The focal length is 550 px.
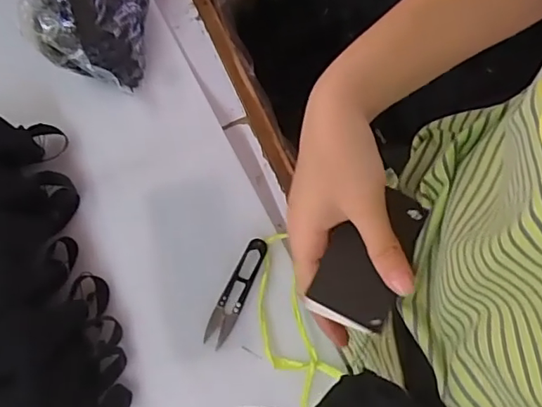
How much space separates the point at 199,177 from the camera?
0.55 metres

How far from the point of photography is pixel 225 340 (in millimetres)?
494

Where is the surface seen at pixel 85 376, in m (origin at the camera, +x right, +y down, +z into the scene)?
(-0.154, 0.143, 0.463)

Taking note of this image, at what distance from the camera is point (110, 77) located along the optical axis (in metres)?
0.56

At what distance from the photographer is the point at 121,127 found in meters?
0.57

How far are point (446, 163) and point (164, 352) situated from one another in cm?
30.6

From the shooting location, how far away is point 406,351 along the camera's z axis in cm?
34.2

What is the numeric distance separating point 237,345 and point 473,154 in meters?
0.27

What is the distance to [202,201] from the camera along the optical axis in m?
0.54

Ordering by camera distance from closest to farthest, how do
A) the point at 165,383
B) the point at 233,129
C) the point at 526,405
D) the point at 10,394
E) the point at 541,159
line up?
1. the point at 541,159
2. the point at 526,405
3. the point at 10,394
4. the point at 165,383
5. the point at 233,129

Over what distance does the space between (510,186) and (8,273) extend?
38.5 cm

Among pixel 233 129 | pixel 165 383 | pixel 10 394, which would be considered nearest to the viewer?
pixel 10 394

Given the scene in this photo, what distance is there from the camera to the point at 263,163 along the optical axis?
0.56 m

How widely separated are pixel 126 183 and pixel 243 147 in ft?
0.40

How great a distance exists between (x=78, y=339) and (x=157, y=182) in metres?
0.16

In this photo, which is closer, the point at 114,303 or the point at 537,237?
the point at 537,237

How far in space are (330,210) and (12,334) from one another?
0.27 metres

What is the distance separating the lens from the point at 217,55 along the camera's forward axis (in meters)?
0.59

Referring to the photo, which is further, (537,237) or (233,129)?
(233,129)

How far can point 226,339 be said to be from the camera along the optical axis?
49.4 centimetres

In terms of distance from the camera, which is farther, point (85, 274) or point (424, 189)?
point (85, 274)

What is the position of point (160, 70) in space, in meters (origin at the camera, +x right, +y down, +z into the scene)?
(-0.117, -0.142, 0.586)

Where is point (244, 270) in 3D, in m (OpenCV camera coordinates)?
(-0.024, 0.061, 0.506)
